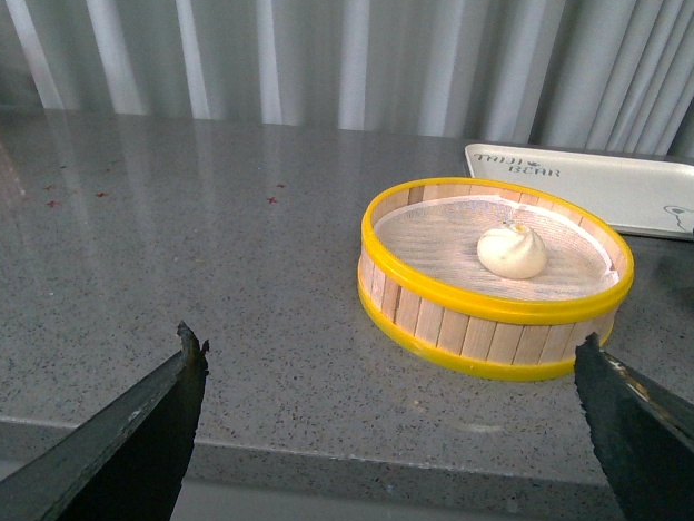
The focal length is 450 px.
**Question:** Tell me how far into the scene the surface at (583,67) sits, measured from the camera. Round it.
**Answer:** I'd say 73 centimetres.

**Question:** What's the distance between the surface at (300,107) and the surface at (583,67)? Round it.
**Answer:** The distance is about 49 centimetres.

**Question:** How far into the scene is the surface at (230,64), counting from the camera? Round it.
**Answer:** Maybe 81 centimetres.

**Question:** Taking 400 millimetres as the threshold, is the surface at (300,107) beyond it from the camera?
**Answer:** yes

